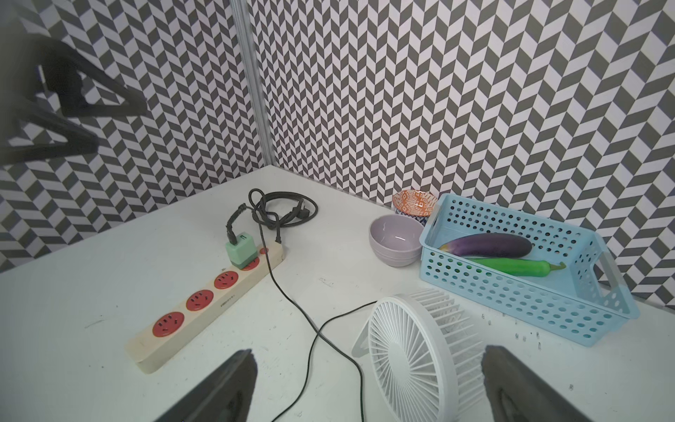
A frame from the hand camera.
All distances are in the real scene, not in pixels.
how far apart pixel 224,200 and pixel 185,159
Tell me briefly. approx 20.2 centimetres
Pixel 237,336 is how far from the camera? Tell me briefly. Around 34.5 centimetres.
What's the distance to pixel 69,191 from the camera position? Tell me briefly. Depth: 52.5 centimetres.
